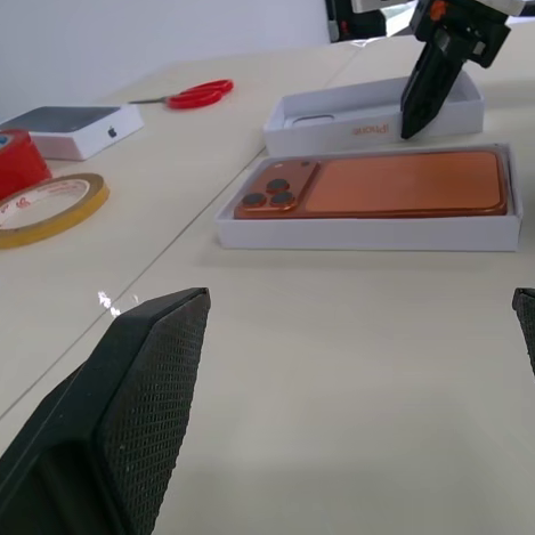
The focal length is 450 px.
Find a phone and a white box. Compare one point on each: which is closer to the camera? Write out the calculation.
Phone: pixel (461, 181), depth ≈ 25.4 cm
White box: pixel (481, 233), depth ≈ 22.8 cm
Comparison: 22.8 < 25.4
Closer to the camera: white box
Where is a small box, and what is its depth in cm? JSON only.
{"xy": [75, 132], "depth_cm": 46.8}
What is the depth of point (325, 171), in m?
0.295
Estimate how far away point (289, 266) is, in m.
0.257
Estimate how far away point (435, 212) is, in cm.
23.6
